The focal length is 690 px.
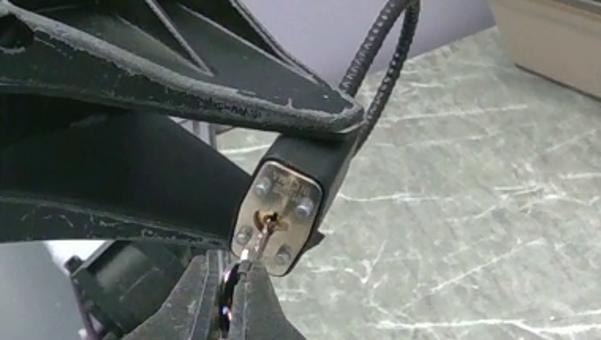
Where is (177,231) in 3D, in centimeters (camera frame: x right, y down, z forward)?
(-3.2, 1.6, 17.7)

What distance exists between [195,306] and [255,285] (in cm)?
1.5

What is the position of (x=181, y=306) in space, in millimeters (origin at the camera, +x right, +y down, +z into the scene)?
(-19, 22, 109)

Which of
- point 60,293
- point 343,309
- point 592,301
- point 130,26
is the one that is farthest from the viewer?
point 60,293

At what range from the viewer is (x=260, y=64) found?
17.3 centimetres

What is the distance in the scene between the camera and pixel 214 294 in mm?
117

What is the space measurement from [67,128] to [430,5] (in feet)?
2.081

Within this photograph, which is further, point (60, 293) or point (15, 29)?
point (60, 293)

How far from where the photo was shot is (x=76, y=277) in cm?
48.9

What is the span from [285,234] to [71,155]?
2.69 inches

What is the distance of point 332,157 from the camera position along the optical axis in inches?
6.33

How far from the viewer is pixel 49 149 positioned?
18.8cm

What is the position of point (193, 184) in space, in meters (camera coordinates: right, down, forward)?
(-0.030, 0.004, 0.190)

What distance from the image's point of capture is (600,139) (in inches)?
24.21

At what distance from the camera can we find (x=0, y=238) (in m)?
0.176

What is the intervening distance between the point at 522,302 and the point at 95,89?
0.455 meters

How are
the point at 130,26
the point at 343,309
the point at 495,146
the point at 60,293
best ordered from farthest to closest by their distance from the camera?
the point at 60,293 > the point at 495,146 > the point at 343,309 > the point at 130,26

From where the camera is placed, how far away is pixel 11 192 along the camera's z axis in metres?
0.171

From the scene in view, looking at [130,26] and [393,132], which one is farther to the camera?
[393,132]

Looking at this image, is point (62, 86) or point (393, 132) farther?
point (393, 132)

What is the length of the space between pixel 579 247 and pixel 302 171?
45.7 cm

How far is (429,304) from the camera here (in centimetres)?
56.1

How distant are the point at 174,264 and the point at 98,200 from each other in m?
0.352
